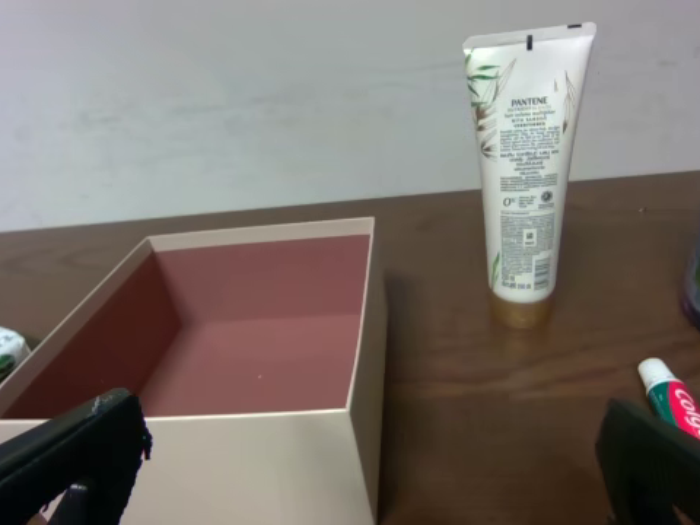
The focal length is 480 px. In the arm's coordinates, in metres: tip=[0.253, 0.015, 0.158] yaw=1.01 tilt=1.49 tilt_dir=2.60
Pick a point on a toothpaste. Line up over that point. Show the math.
Toothpaste: pixel (683, 409)
Spot straight below the gripper: below the picture
Error right in the picture: about 0.152 m
Error up in the picture: about 0.126 m
Picture right, in the arm's axes = (cos(yaw), sin(yaw)) = (cos(1.01), sin(1.01)) = (0.532, 0.847)
Picture up, in the arm's axes = (-sin(yaw), cos(yaw)) = (-0.847, 0.532)
Move = error right * picture right + error up * picture up = 0.152 * (0.532, 0.847) + 0.126 * (-0.847, 0.532) = (-0.026, 0.196) m
New position = tip + move = (0.253, 0.015) + (-0.026, 0.196) = (0.227, 0.211) m
Length of the move = sqrt((-0.026)^2 + 0.196^2) = 0.198 m
Lined up before moving (within 0.02 m)? 0.198 >= 0.02, so no
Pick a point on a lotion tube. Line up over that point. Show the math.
Lotion tube: pixel (525, 161)
Spot straight below the gripper: below the picture
Error right in the picture: about 0.097 m
Error up in the picture: about 0.236 m
Picture right, in the arm's axes = (cos(yaw), sin(yaw)) = (cos(1.01), sin(1.01)) = (0.532, 0.847)
Picture up, in the arm's axes = (-sin(yaw), cos(yaw)) = (-0.847, 0.532)
Move = error right * picture right + error up * picture up = 0.097 * (0.532, 0.847) + 0.236 * (-0.847, 0.532) = (-0.148, 0.208) m
New position = tip + move = (0.253, 0.015) + (-0.148, 0.208) = (0.105, 0.223) m
Length of the move = sqrt((-0.148)^2 + 0.208^2) = 0.255 m
Lined up before moving (within 0.02 m)? 0.255 >= 0.02, so no
